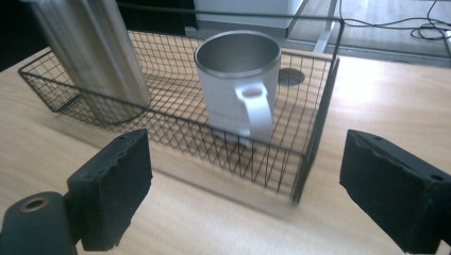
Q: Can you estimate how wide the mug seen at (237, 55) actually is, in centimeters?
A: approx. 7.3 centimeters
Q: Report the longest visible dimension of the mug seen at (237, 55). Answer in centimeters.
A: approx. 11.3 centimeters
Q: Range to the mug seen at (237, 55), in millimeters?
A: approx. 271 millimeters
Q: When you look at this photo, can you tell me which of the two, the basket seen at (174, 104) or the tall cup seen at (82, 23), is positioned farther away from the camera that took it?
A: the basket
